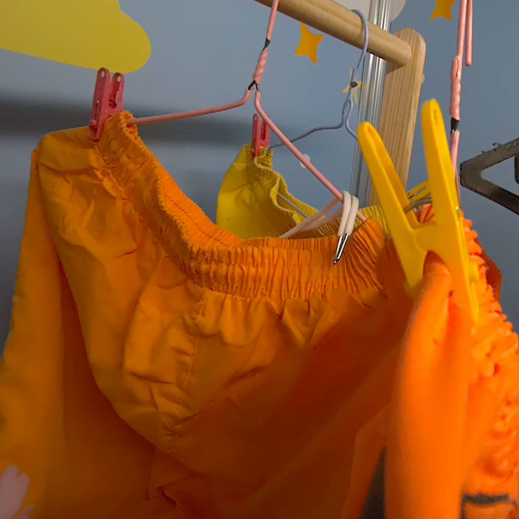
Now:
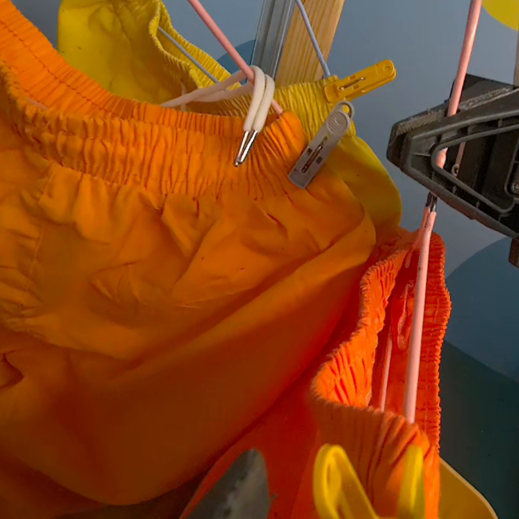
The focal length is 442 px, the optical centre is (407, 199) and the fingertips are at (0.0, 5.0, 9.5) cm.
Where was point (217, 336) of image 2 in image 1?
[326, 437]
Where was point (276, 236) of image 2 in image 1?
[370, 322]
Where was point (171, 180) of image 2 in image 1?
[288, 288]
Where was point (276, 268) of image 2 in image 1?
[372, 353]
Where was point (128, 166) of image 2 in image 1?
[257, 282]
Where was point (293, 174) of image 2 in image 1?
[379, 267]
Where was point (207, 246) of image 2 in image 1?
[317, 337]
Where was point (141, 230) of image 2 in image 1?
[267, 335]
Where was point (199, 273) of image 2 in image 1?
[311, 361]
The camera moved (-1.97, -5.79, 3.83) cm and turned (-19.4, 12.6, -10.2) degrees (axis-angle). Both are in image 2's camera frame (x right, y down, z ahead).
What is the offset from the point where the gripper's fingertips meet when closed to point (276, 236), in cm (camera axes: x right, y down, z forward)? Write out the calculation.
In image 1: (370, 322)
Lens distortion: small, but non-square pixels can throw off triangulation
Estimated depth ≈ 27.3 cm
Right of the camera ≈ -8.1 cm
Down from the camera ≈ 2.1 cm
Offset = (right, down, depth) − fingertips = (-8.1, 2.1, 27.3) − (0.0, 5.0, 9.5) = (-8.1, -2.9, 17.8) cm
Would closing now pinch that exact spot? no
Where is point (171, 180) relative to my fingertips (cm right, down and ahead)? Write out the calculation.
In image 1: (288, 288)
Lens distortion: small, but non-square pixels can throw off triangulation
Estimated depth ≈ 26.2 cm
Right of the camera = (x − centre x) × depth ÷ focal length = (171 − 407) × 26.2 ÷ 442 = -14.0 cm
Down from the camera = (y − centre y) × depth ÷ focal length = (180 − 199) × 26.2 ÷ 442 = -1.1 cm
Offset = (right, down, depth) − fingertips = (-14.0, -1.1, 26.2) − (0.0, 5.0, 9.5) = (-14.0, -6.1, 16.7) cm
Would closing now pinch that exact spot? no
